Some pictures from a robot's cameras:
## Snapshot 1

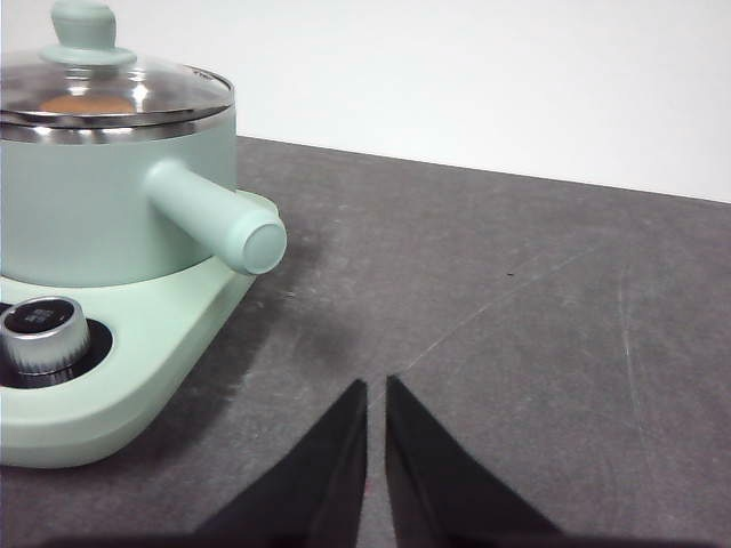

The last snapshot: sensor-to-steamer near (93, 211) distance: 26.1 centimeters
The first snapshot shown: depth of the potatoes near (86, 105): 24.6 centimeters
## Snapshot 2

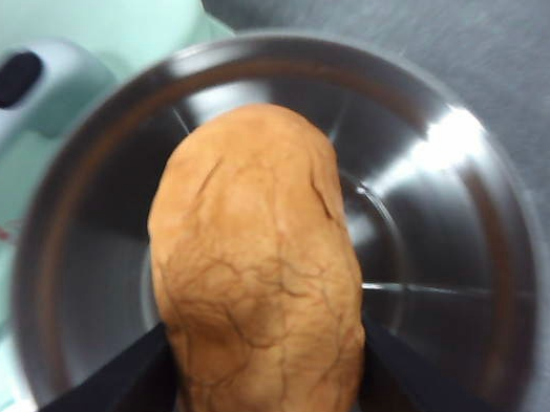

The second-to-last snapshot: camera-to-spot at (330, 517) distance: 7.7 centimeters
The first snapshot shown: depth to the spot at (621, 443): 29.9 centimeters
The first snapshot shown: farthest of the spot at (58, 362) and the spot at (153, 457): the spot at (153, 457)
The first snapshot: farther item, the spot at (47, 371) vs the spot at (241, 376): the spot at (241, 376)
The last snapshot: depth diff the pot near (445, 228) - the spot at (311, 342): 7.2 centimeters
